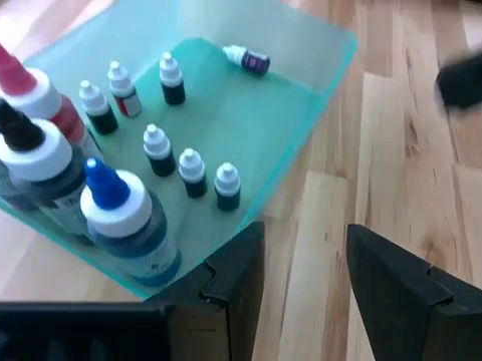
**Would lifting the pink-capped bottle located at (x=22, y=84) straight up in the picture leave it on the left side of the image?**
yes

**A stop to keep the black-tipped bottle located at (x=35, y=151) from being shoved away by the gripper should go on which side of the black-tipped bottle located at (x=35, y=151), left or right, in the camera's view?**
left

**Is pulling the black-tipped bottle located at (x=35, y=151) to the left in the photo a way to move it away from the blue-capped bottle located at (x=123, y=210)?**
yes

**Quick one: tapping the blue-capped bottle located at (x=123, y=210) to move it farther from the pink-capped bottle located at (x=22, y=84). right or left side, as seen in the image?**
left

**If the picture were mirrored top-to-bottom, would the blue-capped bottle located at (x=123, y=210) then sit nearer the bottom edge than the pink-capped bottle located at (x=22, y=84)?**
no

